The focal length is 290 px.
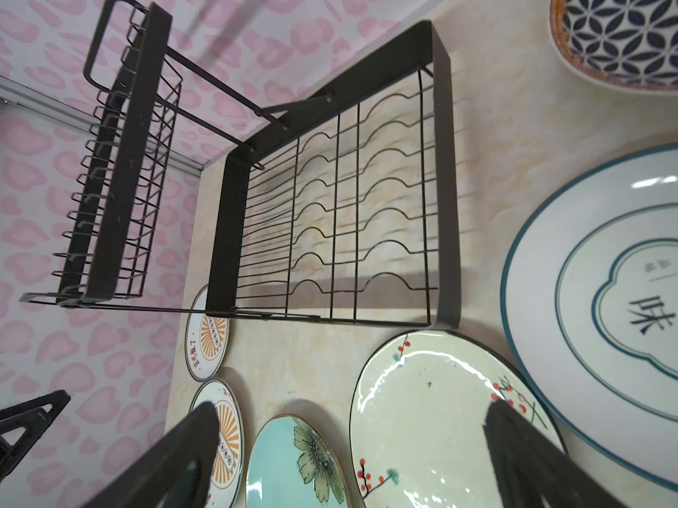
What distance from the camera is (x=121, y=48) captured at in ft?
1.655

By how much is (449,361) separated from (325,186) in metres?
0.276

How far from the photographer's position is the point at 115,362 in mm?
683

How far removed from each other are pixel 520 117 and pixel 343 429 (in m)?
0.374

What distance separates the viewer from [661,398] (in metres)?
0.177

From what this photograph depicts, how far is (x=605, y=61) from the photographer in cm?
22.1

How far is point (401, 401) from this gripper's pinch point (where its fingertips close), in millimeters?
236

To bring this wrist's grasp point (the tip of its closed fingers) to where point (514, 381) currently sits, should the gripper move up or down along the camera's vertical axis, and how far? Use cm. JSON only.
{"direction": "down", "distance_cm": 4.4}

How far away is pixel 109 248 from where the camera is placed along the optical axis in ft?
0.745

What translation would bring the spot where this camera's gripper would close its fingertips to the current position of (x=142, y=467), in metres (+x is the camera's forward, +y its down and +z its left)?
(-0.026, -0.004, 0.050)

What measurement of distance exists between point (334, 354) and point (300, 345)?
67 millimetres

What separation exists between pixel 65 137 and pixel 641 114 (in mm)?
966

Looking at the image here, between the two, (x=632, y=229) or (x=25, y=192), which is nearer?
(x=632, y=229)

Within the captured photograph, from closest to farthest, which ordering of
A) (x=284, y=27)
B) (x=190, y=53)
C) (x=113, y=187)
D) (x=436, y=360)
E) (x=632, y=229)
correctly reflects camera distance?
(x=632, y=229)
(x=113, y=187)
(x=436, y=360)
(x=284, y=27)
(x=190, y=53)

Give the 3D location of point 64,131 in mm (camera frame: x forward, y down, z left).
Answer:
(657, -255, 611)

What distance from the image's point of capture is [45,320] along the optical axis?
0.607m

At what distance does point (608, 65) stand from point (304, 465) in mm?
491

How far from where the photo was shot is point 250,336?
19.96 inches

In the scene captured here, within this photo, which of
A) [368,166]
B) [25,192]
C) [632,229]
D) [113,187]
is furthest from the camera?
[25,192]

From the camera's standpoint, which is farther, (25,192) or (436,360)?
(25,192)

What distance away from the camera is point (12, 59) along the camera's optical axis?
537 millimetres

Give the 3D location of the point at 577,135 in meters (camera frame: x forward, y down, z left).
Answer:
(0.238, -0.096, -0.206)

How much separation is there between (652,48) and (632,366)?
22.3cm

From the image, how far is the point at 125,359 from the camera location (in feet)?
2.286

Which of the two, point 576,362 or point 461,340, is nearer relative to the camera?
point 576,362

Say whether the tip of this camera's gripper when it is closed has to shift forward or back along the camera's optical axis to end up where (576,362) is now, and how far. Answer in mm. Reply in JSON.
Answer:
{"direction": "forward", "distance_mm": 113}

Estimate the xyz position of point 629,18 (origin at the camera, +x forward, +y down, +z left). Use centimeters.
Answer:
(22.1, -17.7, -23.4)
